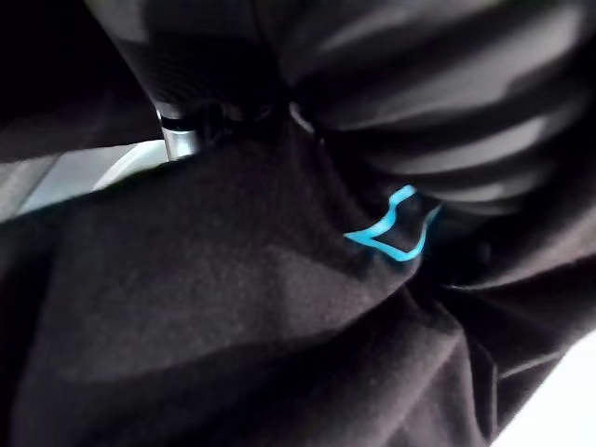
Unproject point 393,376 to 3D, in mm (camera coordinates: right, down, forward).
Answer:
(21, 34, 66)

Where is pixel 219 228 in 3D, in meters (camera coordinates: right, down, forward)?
(-0.019, -0.001, 0.061)

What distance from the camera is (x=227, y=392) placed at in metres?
0.055

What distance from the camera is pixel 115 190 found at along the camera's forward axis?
0.064m

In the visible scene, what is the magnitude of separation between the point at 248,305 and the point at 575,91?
0.069 m

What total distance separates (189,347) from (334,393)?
0.103 ft

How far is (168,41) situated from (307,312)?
0.072 metres

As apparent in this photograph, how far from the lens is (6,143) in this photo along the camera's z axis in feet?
0.550

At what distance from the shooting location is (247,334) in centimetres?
6.0

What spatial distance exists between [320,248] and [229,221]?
2.3cm

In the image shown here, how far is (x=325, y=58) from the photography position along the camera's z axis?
1.97 inches

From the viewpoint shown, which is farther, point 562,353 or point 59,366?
point 562,353

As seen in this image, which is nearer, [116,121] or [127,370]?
[127,370]

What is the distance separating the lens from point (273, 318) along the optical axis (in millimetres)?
64

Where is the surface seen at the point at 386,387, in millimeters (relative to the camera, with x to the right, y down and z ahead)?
(18, 35, 64)

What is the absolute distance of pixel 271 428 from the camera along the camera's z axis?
0.048 metres

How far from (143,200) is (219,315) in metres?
0.029

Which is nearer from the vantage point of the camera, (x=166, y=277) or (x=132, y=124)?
(x=166, y=277)

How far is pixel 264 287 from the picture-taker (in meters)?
0.065

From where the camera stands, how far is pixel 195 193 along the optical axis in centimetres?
6.6

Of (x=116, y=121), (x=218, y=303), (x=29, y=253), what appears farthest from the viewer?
(x=116, y=121)

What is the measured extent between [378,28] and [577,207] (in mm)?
42

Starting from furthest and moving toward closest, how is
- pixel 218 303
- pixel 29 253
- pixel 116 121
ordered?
pixel 116 121, pixel 218 303, pixel 29 253
